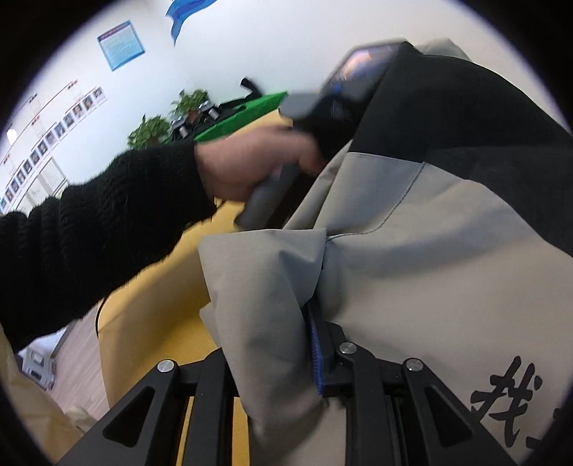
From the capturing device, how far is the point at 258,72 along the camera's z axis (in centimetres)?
115.9

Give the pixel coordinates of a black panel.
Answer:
(448, 118)

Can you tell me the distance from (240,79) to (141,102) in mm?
1159

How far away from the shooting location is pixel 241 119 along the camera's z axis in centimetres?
103.4

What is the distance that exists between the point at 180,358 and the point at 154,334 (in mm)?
61

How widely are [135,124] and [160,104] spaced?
34.1cm

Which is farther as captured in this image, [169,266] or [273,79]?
[273,79]

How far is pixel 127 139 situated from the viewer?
5.055 ft

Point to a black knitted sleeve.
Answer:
(90,233)

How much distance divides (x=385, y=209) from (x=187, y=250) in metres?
0.27

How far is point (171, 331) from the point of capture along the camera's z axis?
0.20 m

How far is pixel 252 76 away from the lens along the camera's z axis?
4.012ft

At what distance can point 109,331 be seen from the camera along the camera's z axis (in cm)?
24.0

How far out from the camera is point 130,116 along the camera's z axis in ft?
4.99

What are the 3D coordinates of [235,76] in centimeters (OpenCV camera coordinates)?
(-39.7, -132.9, 131.5)

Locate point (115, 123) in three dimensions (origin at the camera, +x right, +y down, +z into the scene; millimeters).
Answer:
(-1711, -1229, 1449)

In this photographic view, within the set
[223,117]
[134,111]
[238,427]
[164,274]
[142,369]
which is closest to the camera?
[238,427]

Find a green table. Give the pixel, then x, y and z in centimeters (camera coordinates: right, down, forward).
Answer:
(244,115), at (-22.8, -70.8, 103.0)

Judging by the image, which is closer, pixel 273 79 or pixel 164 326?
pixel 164 326

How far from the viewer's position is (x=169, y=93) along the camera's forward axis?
1.67 metres
